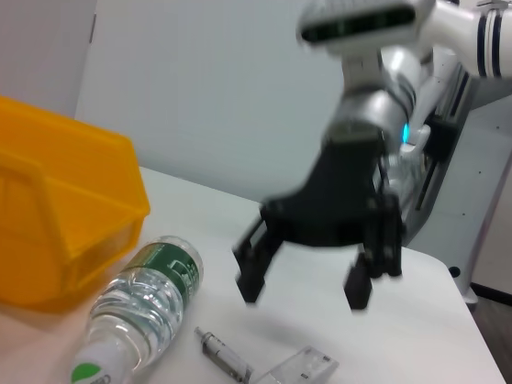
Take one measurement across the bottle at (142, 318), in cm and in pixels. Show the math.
Physical span: about 5.9 cm
Edge pixels: (99, 297), (174, 335)
Apparent span = sqrt((174 - 99)^2 + (335 - 297)^2) = 84 px
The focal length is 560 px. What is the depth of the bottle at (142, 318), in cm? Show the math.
Depth = focal length * physical span / apparent span = 560 * 5.9 / 84 = 39.3 cm
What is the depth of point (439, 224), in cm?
204.2
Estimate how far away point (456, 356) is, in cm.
53.6
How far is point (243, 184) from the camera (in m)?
0.873
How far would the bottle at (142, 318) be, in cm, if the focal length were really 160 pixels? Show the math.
Depth = focal length * physical span / apparent span = 160 * 5.9 / 84 = 11.2 cm
